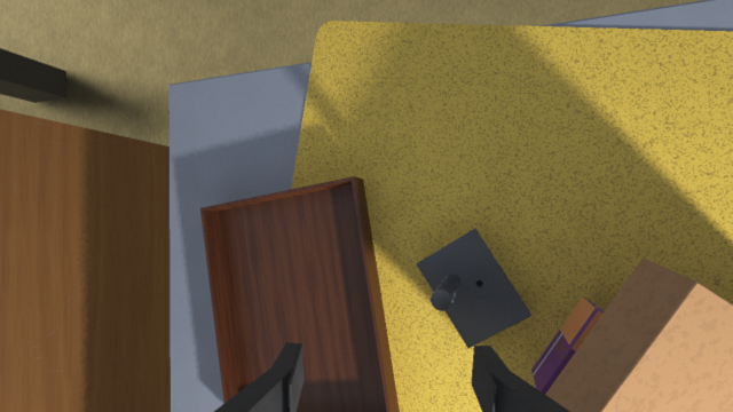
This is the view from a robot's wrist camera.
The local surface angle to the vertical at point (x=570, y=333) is 0°.
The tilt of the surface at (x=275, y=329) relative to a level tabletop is 0°.
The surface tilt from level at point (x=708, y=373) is 30°.
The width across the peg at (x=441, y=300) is 1.1 cm.
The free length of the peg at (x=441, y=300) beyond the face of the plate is 5.9 cm.
